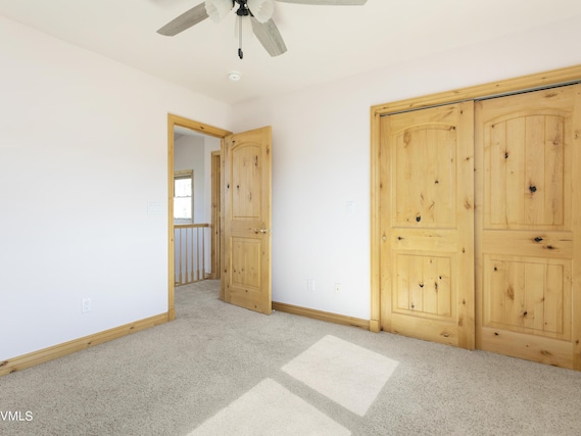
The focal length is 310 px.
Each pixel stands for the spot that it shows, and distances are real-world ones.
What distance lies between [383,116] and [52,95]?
2.82 metres

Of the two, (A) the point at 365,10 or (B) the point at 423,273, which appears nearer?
(A) the point at 365,10

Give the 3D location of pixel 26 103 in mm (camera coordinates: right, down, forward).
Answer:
(-1967, -850, 2251)

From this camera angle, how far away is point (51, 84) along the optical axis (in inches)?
93.7

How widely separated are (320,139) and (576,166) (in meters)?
2.09

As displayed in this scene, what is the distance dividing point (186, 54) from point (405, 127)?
2069mm

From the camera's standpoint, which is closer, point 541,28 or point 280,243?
point 541,28

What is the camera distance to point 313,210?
3368 mm

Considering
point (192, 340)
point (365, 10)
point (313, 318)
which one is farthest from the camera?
point (313, 318)

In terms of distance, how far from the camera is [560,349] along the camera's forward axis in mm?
2277

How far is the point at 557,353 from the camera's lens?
2.29 meters

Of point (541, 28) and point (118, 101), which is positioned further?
point (118, 101)

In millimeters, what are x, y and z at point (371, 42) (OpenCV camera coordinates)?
(653, -1424, 2499)

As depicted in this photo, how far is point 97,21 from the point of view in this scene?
2209 mm

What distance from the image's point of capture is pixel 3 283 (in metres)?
2.15

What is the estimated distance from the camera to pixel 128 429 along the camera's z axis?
5.21ft

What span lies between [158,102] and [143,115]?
24cm

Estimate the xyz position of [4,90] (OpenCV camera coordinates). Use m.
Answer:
(-2.03, -0.91, 2.15)

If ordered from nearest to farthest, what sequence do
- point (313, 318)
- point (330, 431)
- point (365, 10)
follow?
point (330, 431), point (365, 10), point (313, 318)

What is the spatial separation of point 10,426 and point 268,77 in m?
3.24

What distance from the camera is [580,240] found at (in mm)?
2222

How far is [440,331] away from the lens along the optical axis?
2684 mm

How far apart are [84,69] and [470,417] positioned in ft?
12.2
